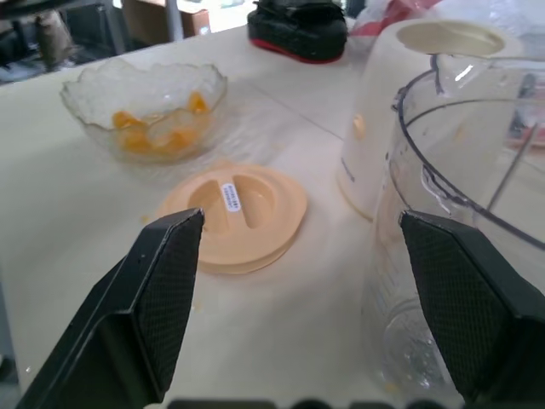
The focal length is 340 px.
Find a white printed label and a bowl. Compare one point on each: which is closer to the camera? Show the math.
White printed label: at (232, 199), depth: about 30.8 cm
Bowl: at (154, 106), depth: about 45.8 cm
Depths: 30.8 < 45.8
Answer: white printed label
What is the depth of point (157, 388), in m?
0.067
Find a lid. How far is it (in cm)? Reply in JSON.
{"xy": [254, 206], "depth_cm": 31.6}
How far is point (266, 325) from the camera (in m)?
0.247
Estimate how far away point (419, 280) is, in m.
0.091
